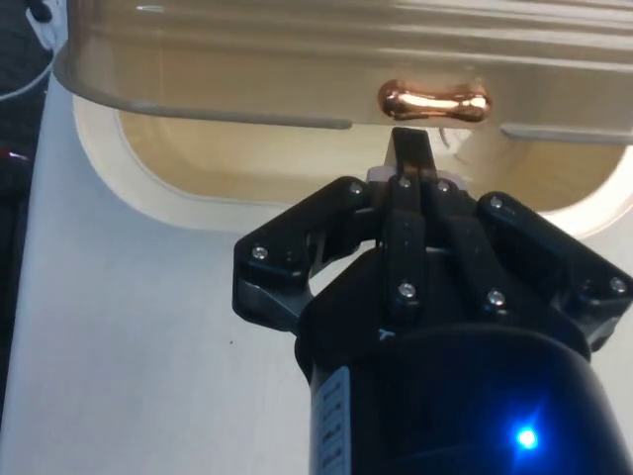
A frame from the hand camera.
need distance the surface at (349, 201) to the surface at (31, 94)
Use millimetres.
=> 1249
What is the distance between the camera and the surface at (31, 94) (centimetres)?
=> 123.5
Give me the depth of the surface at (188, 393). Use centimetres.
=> 53.2
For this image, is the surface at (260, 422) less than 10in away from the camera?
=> No
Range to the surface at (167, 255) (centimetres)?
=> 50.9
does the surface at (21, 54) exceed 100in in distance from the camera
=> No
